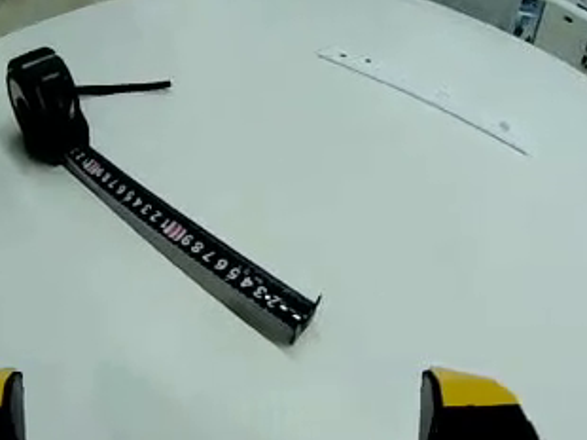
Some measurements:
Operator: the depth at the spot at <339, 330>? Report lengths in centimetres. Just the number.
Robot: 23.4
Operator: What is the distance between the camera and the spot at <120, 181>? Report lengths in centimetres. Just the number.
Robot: 27.8
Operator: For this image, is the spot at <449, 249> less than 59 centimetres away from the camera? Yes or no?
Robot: yes
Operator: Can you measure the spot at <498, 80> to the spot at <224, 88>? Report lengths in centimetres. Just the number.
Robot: 46.0
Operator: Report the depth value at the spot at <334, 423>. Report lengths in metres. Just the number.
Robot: 0.193
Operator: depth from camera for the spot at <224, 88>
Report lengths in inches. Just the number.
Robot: 16.4
